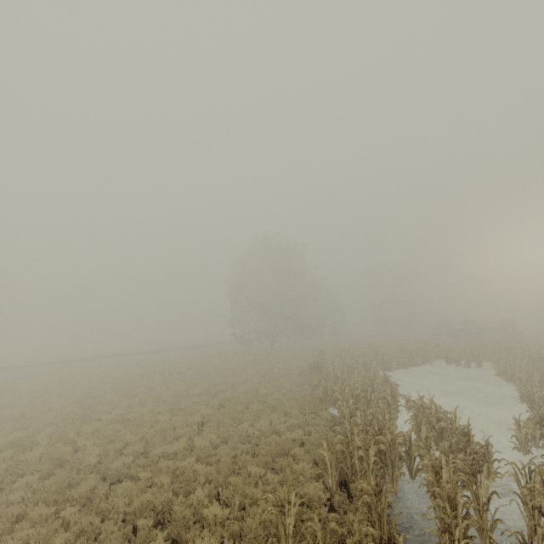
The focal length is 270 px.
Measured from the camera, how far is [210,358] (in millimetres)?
34438

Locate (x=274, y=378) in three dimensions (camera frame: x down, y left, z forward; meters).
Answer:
(8.39, -0.17, 21.39)

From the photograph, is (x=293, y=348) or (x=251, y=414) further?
(x=293, y=348)

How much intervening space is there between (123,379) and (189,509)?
66.5 feet

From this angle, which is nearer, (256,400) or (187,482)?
(187,482)

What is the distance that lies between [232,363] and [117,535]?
24.0 m

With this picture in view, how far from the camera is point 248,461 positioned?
902cm

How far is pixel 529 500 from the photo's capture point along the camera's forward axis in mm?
6141

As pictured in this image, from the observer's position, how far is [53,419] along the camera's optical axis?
48.5ft

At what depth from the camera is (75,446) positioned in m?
11.2

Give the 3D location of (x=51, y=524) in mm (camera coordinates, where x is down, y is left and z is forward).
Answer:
(6377, 5582, 6883)

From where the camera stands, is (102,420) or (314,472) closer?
(314,472)

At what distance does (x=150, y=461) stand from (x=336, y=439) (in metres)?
6.30

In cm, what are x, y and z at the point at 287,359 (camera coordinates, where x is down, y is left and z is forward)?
(1013, -183, 3162)

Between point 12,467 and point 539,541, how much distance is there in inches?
588

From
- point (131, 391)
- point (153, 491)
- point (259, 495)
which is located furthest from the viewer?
point (131, 391)

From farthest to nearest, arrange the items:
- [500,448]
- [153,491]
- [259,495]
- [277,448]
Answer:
1. [500,448]
2. [277,448]
3. [153,491]
4. [259,495]

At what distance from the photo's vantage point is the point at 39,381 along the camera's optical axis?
24.5 metres
